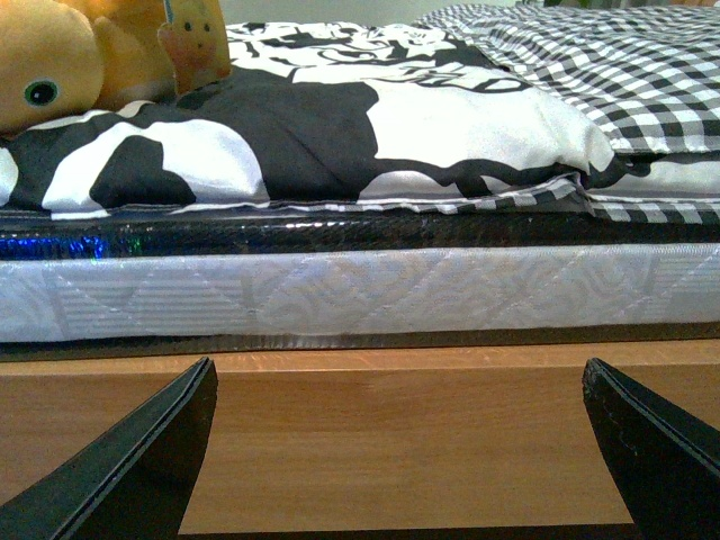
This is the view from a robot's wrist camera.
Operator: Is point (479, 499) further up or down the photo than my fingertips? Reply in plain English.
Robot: In the photo, point (479, 499) appears further down.
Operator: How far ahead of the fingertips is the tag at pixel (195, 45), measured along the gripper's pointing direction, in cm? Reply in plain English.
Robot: The forward offset of the tag at pixel (195, 45) from the gripper's fingertips along the tool axis is 27.6 cm.
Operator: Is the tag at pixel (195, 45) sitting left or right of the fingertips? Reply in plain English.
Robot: To line up with the tag at pixel (195, 45), the gripper must shift left.
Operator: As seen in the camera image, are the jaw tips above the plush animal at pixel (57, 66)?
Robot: No.
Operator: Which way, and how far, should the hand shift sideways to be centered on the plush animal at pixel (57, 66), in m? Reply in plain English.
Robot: To line the gripper up with the plush animal at pixel (57, 66), it needs to move 0.181 m left.
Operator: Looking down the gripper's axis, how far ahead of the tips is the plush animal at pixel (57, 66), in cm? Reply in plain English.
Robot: Projected onto the approach axis, the distance from the fingertips to the plush animal at pixel (57, 66) comes to 20.2 cm.
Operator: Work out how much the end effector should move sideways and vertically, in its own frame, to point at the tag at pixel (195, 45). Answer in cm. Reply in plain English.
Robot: To center the tag at pixel (195, 45) on the tool axis, the gripper moves 12.5 cm left and 5.3 cm up.
